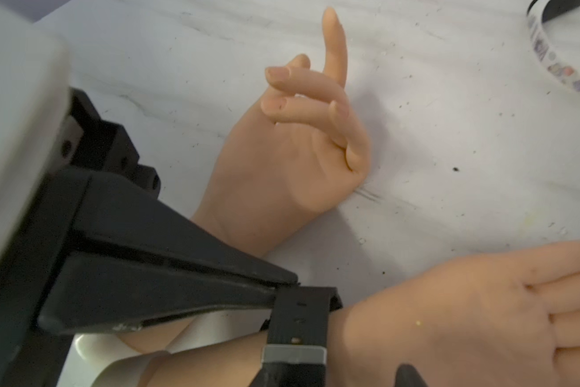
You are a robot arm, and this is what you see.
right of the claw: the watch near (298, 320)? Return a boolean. False
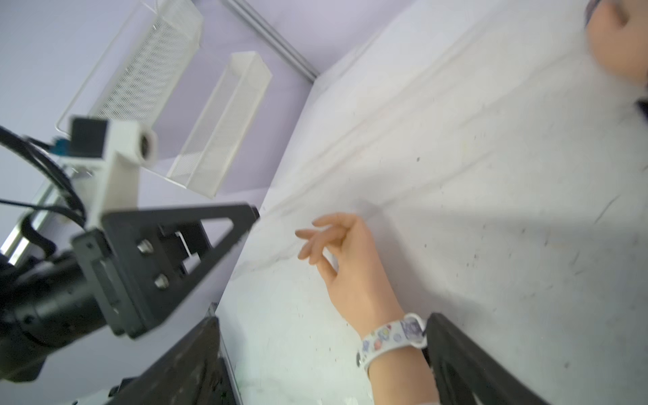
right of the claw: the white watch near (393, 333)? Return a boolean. True
